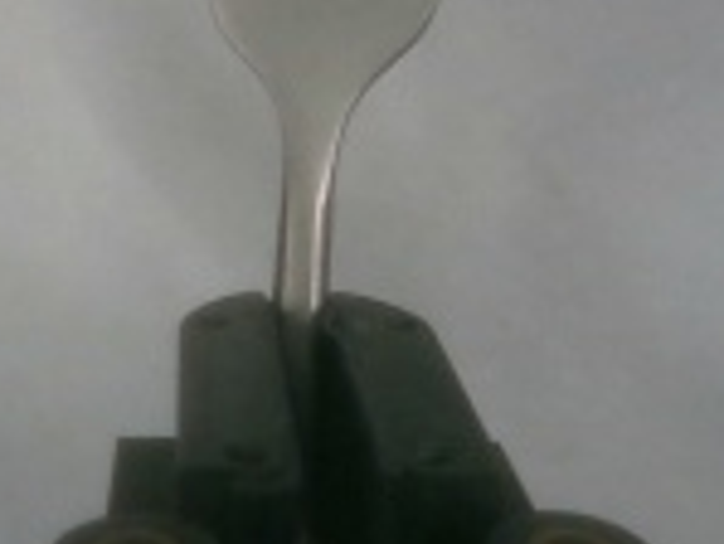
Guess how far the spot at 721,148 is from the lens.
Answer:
15.4cm
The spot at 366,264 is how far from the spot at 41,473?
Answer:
5.5cm
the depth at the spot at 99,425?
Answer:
14.6cm
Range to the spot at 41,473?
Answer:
14.5cm
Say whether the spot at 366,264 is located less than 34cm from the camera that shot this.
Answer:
Yes
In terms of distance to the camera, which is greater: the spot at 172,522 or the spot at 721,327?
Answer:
The spot at 721,327
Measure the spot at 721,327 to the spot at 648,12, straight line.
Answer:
4.5cm
